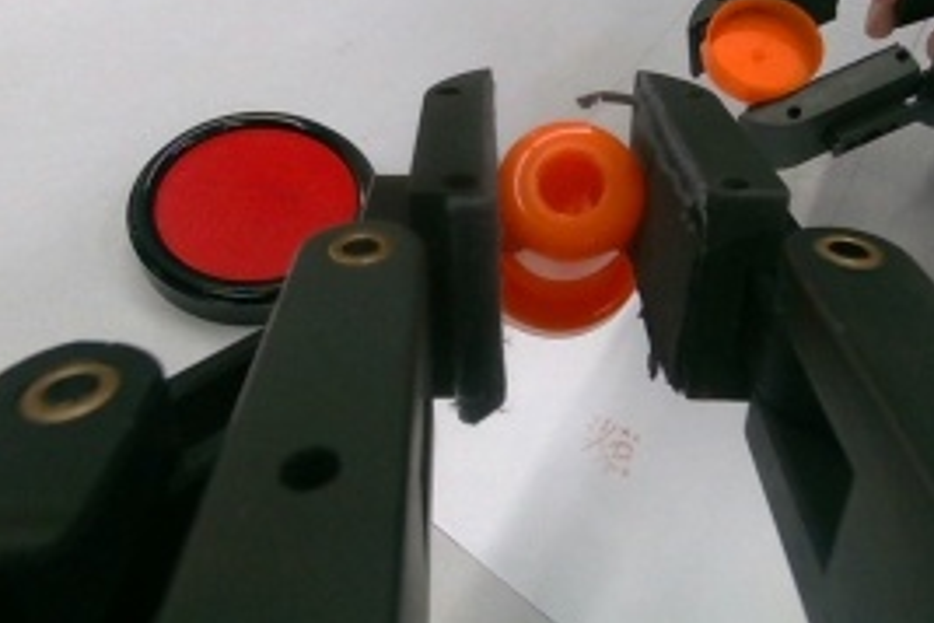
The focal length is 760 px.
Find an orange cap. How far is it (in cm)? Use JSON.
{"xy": [760, 47], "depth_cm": 17.8}
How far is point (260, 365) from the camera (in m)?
0.061
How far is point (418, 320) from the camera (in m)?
0.067
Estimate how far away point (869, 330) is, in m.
0.064
